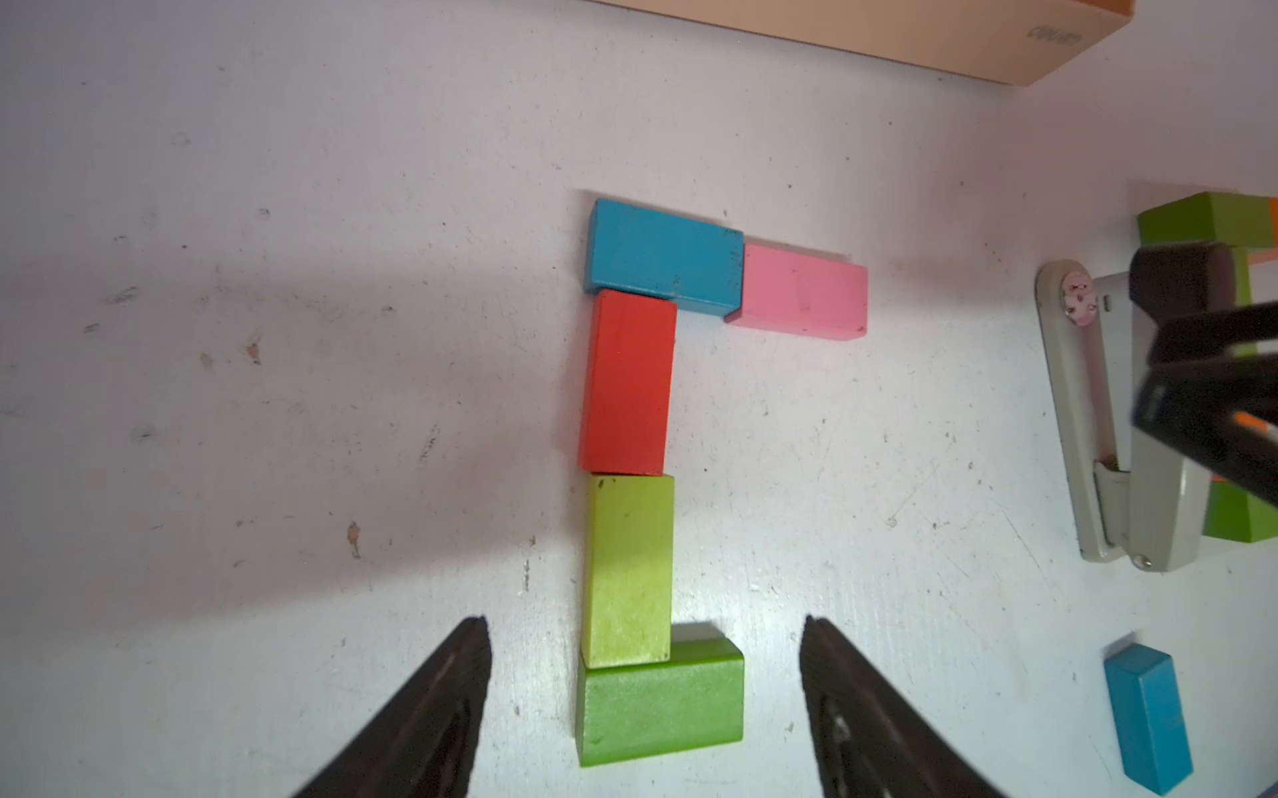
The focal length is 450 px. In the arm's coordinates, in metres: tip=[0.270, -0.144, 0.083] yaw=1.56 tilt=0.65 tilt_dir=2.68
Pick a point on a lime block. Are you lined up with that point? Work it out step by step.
Lime block: at (627, 568)
Where the gripper would land, going straight down: (588, 572)
Error right in the picture ≈ 0.013 m
Error up in the picture ≈ 0.000 m
Picture right, in the arm's axes = (cos(yaw), sin(yaw)) = (cos(1.56), sin(1.56)) = (0.011, 1.000)
Picture up, in the arm's axes = (-sin(yaw), cos(yaw)) = (-1.000, 0.011)
Move = error right × picture right + error up × picture up = 0.013 × (0.011, 1.000) + 0.000 × (-1.000, 0.011) = (0.000, 0.013) m
Target = tip + move = (0.270, -0.144) + (0.000, 0.013) = (0.270, -0.131) m
Length of the move = √(0.000² + 0.013²) = 0.013 m
Lined up (within 0.02 m)? 0.013 < 0.02, so yes
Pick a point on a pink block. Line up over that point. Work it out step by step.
Pink block: at (797, 295)
Where the gripper would land, going straight down: (588, 572)
Error right in the picture ≈ 0.082 m
Error up in the picture ≈ 0.094 m
Picture right, in the arm's axes = (cos(yaw), sin(yaw)) = (cos(1.56), sin(1.56)) = (0.011, 1.000)
Picture up, in the arm's axes = (-sin(yaw), cos(yaw)) = (-1.000, 0.011)
Move = error right × picture right + error up × picture up = 0.082 × (0.011, 1.000) + 0.094 × (-1.000, 0.011) = (-0.093, 0.083) m
Target = tip + move = (0.270, -0.144) + (-0.093, 0.083) = (0.177, -0.061) m
Length of the move = √((-0.093)² + 0.083²) = 0.125 m
Lined up already (within 0.02 m)? 0.125 ≥ 0.02, so no
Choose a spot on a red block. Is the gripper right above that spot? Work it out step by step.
Red block: at (627, 384)
Where the gripper would land, going straight down: (588, 572)
Error right in the picture ≈ 0.012 m
Error up in the picture ≈ 0.059 m
Picture right, in the arm's axes = (cos(yaw), sin(yaw)) = (cos(1.56), sin(1.56)) = (0.011, 1.000)
Picture up, in the arm's axes = (-sin(yaw), cos(yaw)) = (-1.000, 0.011)
Move = error right × picture right + error up × picture up = 0.012 × (0.011, 1.000) + 0.059 × (-1.000, 0.011) = (-0.059, 0.013) m
Target = tip + move = (0.270, -0.144) + (-0.059, 0.013) = (0.211, -0.131) m
Length of the move = √((-0.059)² + 0.013²) = 0.060 m
Lined up (within 0.02 m)? 0.060 ≥ 0.02, so no
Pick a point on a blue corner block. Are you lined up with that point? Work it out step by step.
Blue corner block: at (665, 255)
Where the gripper would land, going straight down: (588, 572)
Error right in the picture ≈ 0.027 m
Error up in the picture ≈ 0.103 m
Picture right, in the arm's axes = (cos(yaw), sin(yaw)) = (cos(1.56), sin(1.56)) = (0.011, 1.000)
Picture up, in the arm's axes = (-sin(yaw), cos(yaw)) = (-1.000, 0.011)
Move = error right × picture right + error up × picture up = 0.027 × (0.011, 1.000) + 0.103 × (-1.000, 0.011) = (-0.103, 0.028) m
Target = tip + move = (0.270, -0.144) + (-0.103, 0.028) = (0.167, -0.116) m
Length of the move = √((-0.103)² + 0.028²) = 0.107 m
Lined up (within 0.02 m)? 0.107 ≥ 0.02, so no
